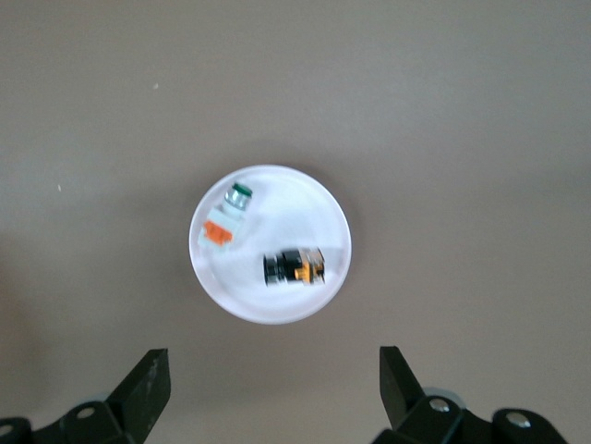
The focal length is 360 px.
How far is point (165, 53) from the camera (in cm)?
38.1
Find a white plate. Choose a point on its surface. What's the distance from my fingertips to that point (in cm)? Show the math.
Where the fingertips would meet: at (274, 353), depth ≈ 16.4 cm
White plate: at (292, 213), depth ≈ 41.3 cm
Forward = object depth − fingertip depth = 41.3 − 16.4 = 24.9 cm
Right of the fingertips ≈ 0.5 cm
Down from the fingertips ≈ -7.2 cm
Straight-line distance = √(forward² + right² + down²) = √(24.9² + 0.5² + (-7.2)²) = 25.9 cm
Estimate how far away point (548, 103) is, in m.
0.379
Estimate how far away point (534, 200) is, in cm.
40.1
